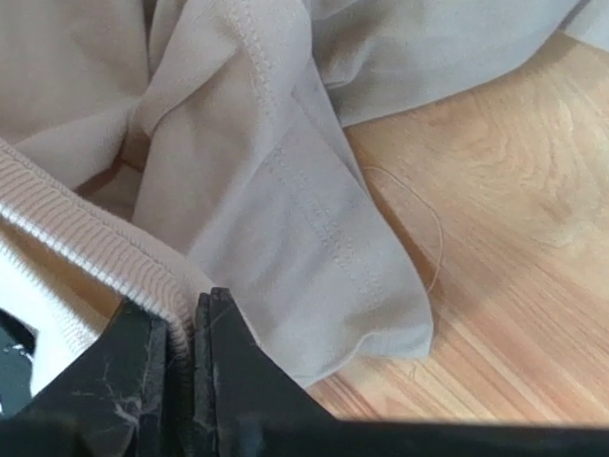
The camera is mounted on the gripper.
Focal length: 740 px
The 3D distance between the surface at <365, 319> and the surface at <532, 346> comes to 2.4 inches.
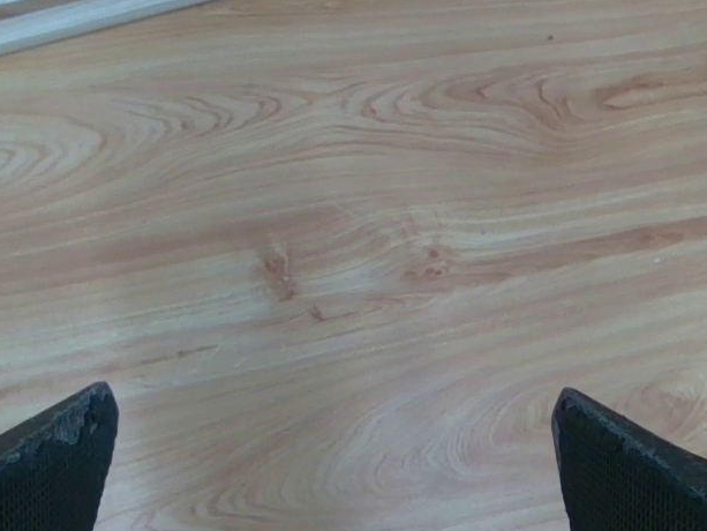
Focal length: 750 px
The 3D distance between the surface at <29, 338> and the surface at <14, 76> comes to 5.7 inches.
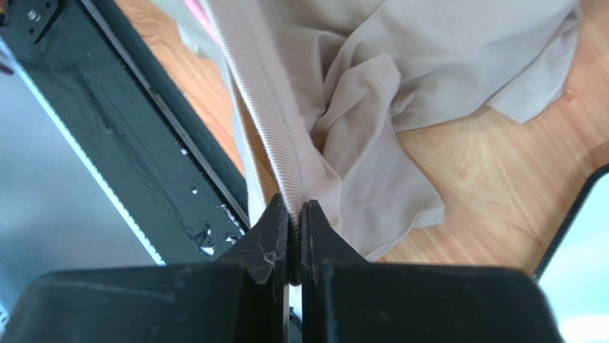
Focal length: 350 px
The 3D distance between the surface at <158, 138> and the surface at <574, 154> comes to 14.9 inches.
